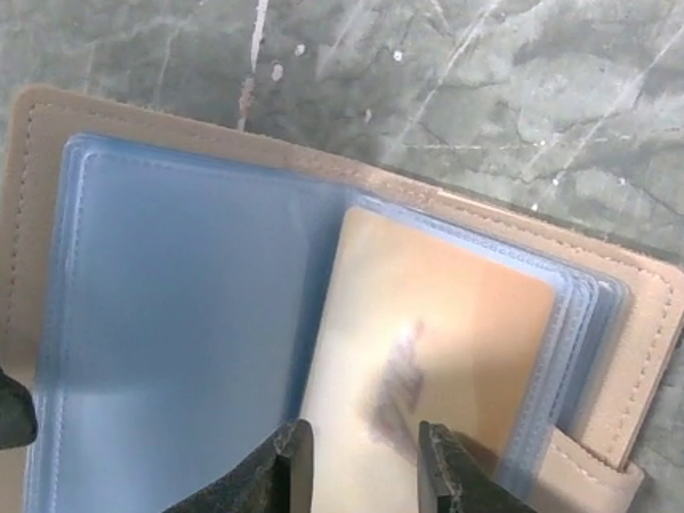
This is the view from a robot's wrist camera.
Is the card holder seen at (588,475) less than 9 centimetres from where the fingers end? Reply YES or NO. YES
